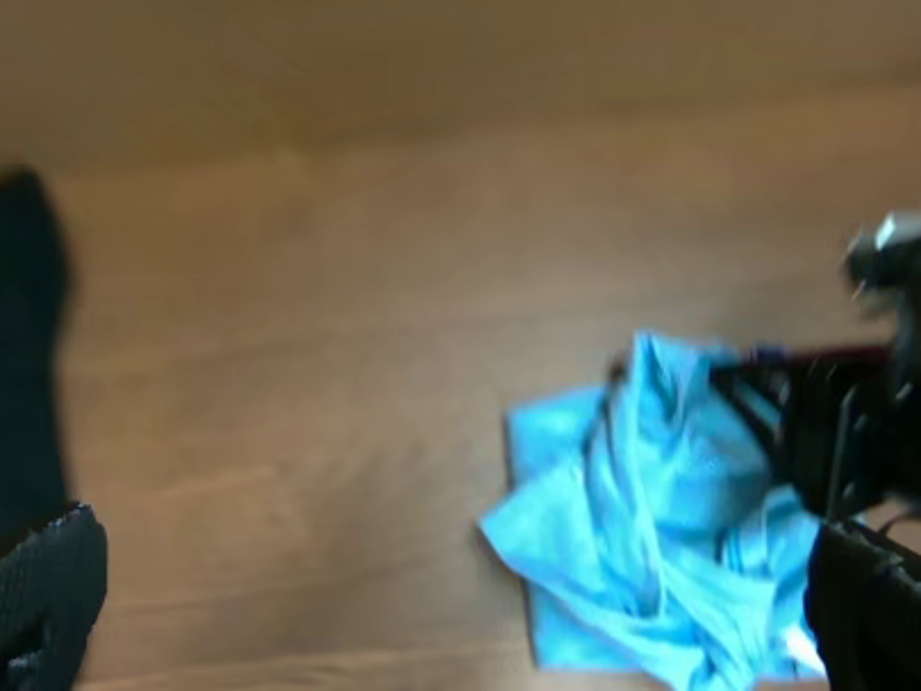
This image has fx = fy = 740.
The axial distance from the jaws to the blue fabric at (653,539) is 25 centimetres.
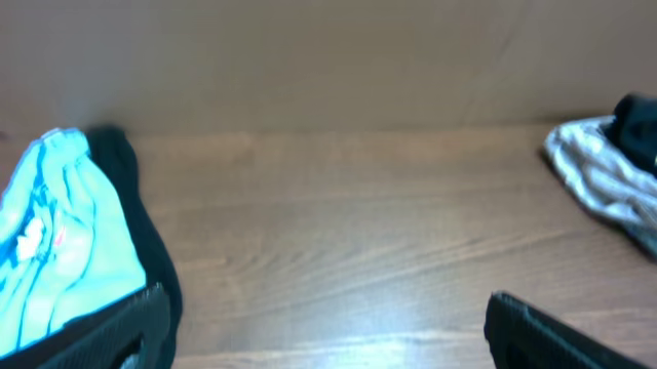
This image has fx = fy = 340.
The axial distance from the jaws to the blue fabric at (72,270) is 23 centimetres.
